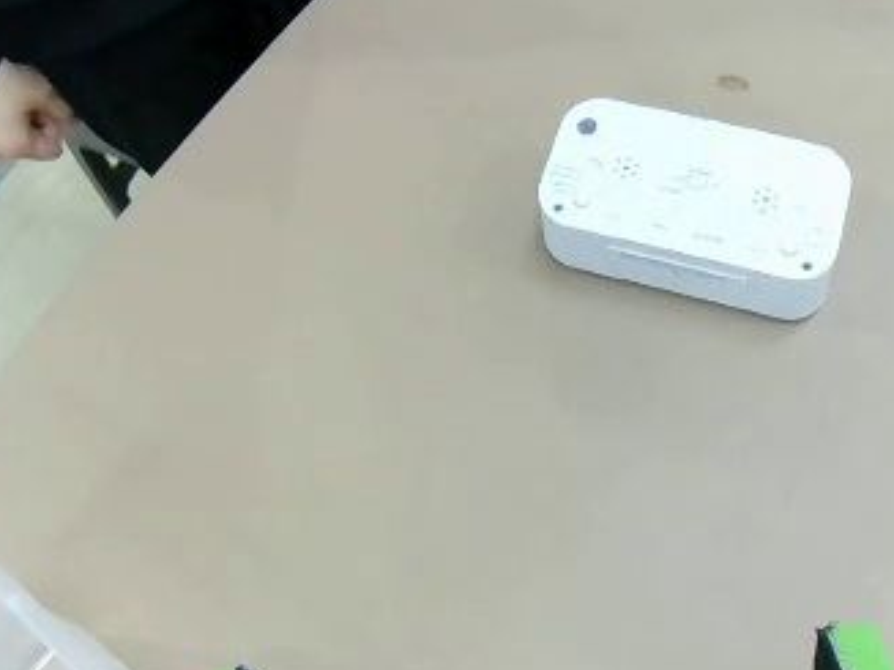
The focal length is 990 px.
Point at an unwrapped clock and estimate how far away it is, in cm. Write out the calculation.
Location: (693, 209)
Opposite edges: (545, 169), (839, 243)
Size in pixels = √((839 - 545)² + (243 - 169)²) = 303 px
True size ≈ 13.5 cm
Depth = focal length · true size / size in pixels = 990 · 13.5 / 303 = 44.1 cm
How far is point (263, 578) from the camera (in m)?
0.449
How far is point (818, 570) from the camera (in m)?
0.412
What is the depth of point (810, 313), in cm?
44.7
